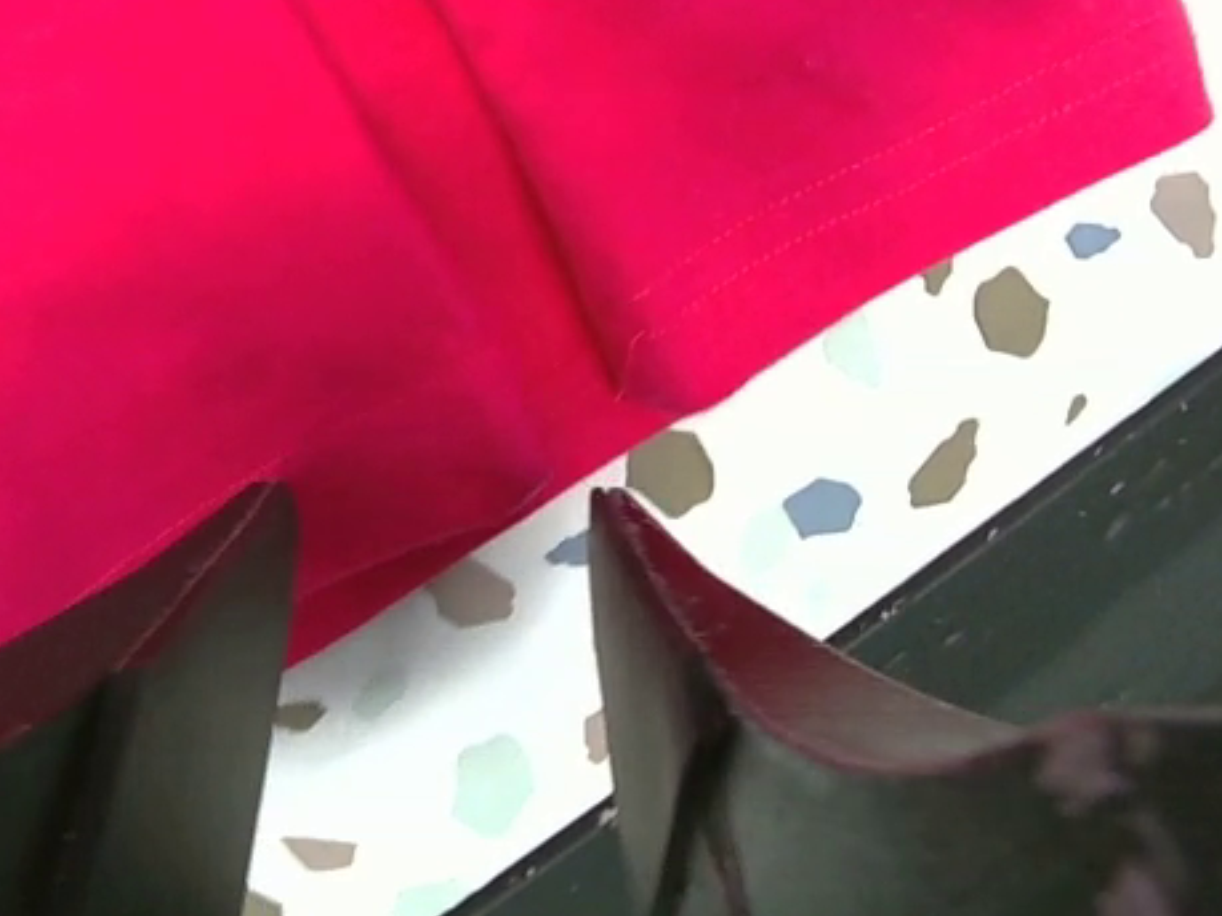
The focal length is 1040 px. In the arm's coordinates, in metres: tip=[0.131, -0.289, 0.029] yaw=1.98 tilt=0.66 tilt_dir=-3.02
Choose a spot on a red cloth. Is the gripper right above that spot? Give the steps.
Red cloth: at (174, 99)
Spot straight below the gripper: (426, 482)
Offset right in the image ≈ -0.034 m
Offset up in the image ≈ 0.056 m
Image right, in the arm's axes = (cos(yaw), sin(yaw)) = (cos(1.98), sin(1.98)) = (-0.398, 0.917)
Image up, in the arm's axes = (-sin(yaw), cos(yaw)) = (-0.917, -0.398)
Move = offset right × image right + offset up × image up = -0.034 × (-0.398, 0.917) + 0.056 × (-0.917, -0.398) = (-0.038, -0.053) m
New position = tip + move = (0.131, -0.289) + (-0.038, -0.053) = (0.093, -0.342) m
Distance to move = √((-0.038)² + (-0.053)²) = 0.065 m
Lined up (within 0.02 m)? 0.065 ≥ 0.02, so no
